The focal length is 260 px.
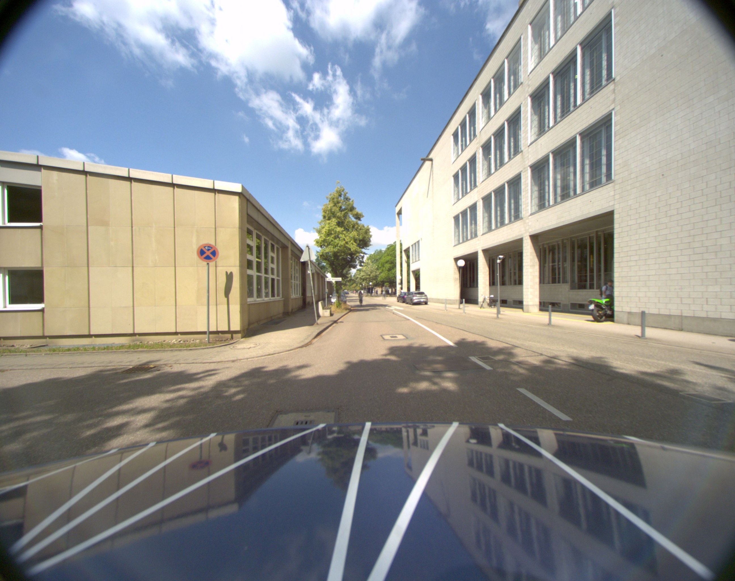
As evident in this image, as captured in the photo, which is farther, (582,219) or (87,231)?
(582,219)

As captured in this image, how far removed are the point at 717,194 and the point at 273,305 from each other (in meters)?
16.9

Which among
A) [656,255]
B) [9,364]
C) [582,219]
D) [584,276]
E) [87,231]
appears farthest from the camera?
[584,276]

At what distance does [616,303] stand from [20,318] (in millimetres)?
20771

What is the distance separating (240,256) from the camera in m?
8.44

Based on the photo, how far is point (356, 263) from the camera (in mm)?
26896

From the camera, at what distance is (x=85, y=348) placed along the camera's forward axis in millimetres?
7922

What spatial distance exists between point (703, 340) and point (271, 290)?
1790cm

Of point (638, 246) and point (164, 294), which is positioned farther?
point (638, 246)

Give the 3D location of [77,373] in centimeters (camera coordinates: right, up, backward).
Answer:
(-641, -176, -567)

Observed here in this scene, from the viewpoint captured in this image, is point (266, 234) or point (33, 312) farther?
point (266, 234)

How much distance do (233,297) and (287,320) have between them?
18.6 feet

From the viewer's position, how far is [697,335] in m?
7.92

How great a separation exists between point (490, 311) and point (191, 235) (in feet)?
53.3

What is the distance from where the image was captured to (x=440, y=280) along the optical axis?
29.8m

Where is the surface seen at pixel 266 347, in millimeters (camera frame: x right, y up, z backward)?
(-3112, -1657, -7848)

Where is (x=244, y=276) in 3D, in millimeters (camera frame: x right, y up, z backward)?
(-4193, 570, -8687)

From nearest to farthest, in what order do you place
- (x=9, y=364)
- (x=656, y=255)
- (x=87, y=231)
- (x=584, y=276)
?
1. (x=9, y=364)
2. (x=87, y=231)
3. (x=656, y=255)
4. (x=584, y=276)

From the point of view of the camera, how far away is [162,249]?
26.4 ft

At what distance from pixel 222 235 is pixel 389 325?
7484 mm

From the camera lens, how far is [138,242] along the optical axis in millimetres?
7976

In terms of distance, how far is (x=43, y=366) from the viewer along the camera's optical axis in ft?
20.4

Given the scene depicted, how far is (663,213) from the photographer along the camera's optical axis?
9.03 m
